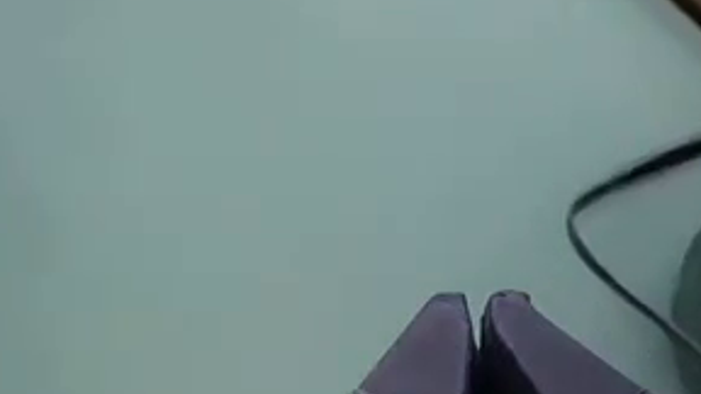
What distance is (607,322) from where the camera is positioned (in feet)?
1.27

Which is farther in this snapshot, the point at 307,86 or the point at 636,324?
the point at 307,86

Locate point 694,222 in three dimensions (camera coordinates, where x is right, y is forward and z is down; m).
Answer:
(0.180, 0.399, 0.013)

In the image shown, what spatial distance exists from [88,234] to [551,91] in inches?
10.36

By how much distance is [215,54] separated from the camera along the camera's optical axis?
466 millimetres

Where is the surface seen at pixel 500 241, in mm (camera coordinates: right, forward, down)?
(78, 407, 23)

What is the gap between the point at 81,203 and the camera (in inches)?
17.44

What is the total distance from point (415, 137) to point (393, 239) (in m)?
0.06

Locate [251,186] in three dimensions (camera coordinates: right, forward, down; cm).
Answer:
(-5.2, 43.4, -0.6)

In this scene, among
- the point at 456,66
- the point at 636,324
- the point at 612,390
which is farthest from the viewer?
the point at 456,66

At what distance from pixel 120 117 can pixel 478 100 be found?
20.1 cm

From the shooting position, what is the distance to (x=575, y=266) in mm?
398

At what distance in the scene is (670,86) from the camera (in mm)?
427

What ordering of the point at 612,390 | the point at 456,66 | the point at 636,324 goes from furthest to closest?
the point at 456,66
the point at 636,324
the point at 612,390

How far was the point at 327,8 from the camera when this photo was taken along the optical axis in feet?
1.54

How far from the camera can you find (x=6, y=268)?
1.426ft

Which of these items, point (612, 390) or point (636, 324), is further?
point (636, 324)

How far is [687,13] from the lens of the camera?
17.50 inches

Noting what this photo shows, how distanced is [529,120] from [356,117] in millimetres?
95

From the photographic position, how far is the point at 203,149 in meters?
0.45

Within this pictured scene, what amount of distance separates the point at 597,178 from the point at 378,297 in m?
0.13

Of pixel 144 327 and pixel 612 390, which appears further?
pixel 144 327

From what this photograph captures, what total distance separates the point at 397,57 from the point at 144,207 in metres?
0.16
